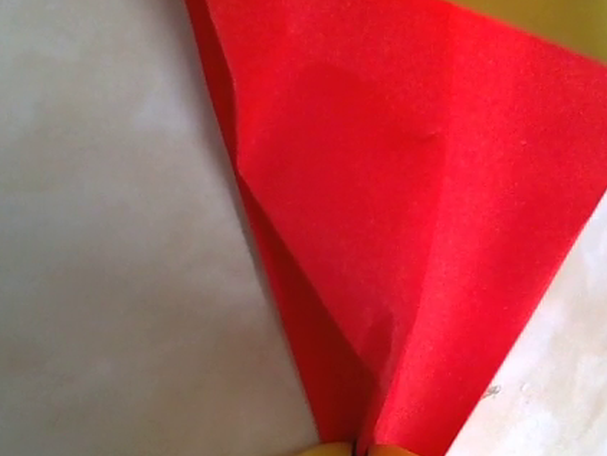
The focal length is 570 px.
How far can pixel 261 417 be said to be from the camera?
8.1 cm

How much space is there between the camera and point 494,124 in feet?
0.271

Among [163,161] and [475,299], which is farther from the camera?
[475,299]

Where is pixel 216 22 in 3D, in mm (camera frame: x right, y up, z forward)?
(-9, 22, 62)

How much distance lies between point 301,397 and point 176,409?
1.9 cm

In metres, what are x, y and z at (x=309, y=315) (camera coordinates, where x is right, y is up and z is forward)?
(0.001, -0.012, 0.078)

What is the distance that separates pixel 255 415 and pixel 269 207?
31 mm

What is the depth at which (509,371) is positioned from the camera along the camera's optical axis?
105 millimetres

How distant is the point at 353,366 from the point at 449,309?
0.74 inches

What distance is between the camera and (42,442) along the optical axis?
6.8 centimetres

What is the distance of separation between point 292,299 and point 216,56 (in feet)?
0.105

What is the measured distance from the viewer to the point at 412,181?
0.256 ft

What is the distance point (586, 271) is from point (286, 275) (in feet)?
0.216

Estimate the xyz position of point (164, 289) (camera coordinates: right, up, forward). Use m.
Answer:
(-0.017, -0.008, 0.070)

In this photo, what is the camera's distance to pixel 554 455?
12.0 centimetres

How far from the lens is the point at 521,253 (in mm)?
92

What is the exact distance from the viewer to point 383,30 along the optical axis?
0.070m

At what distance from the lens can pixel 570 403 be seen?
0.117m

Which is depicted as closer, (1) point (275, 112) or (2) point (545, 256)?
(1) point (275, 112)

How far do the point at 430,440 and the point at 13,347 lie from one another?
0.068m

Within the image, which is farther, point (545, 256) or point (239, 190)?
point (545, 256)
